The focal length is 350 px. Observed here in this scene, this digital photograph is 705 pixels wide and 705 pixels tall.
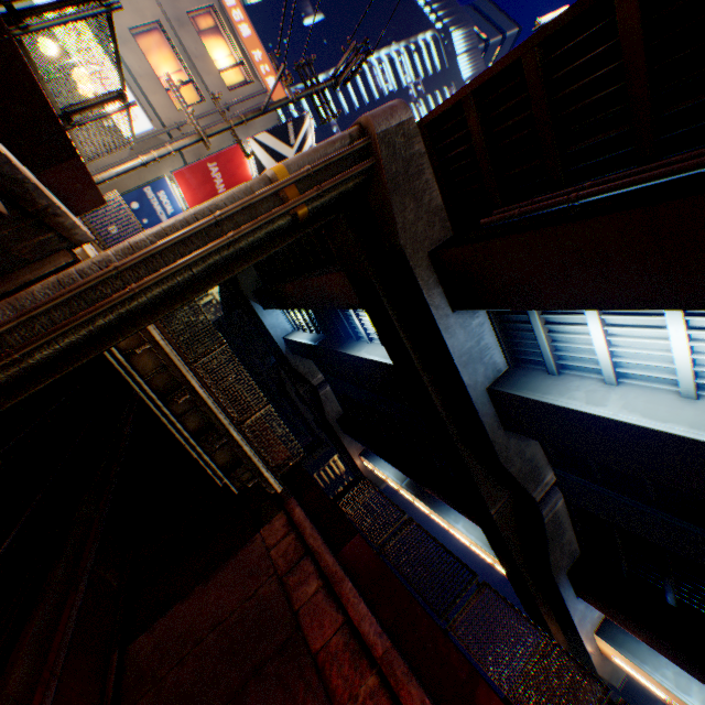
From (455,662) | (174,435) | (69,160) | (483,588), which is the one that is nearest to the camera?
(69,160)

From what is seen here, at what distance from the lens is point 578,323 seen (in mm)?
10273

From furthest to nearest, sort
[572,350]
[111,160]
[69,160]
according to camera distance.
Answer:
[111,160], [572,350], [69,160]

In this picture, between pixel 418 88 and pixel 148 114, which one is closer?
pixel 148 114

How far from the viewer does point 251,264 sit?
1002cm

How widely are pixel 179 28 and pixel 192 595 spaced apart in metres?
24.7

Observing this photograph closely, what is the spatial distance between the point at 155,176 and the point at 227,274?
495 inches

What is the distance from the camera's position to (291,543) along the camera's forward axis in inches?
407

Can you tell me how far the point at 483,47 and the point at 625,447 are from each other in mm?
87601

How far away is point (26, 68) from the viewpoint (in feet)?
12.2

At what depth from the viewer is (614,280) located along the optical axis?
7180 mm

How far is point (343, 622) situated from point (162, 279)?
8611 millimetres

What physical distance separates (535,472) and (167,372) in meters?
15.0

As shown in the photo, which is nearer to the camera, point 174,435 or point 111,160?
point 111,160

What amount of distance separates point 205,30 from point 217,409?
66.8 ft

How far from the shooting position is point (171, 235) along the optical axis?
835cm

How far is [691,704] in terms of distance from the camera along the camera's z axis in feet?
49.9

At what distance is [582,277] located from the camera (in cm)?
766

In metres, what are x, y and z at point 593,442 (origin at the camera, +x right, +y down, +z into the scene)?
(7.07, 2.64, 10.36)

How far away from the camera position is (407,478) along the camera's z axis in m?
34.5

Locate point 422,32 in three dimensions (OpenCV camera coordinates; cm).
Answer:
(1096, -5013, 5522)

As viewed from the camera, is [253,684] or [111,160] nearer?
[253,684]

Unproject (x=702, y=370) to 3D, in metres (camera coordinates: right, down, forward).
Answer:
(8.24, 0.43, 8.30)
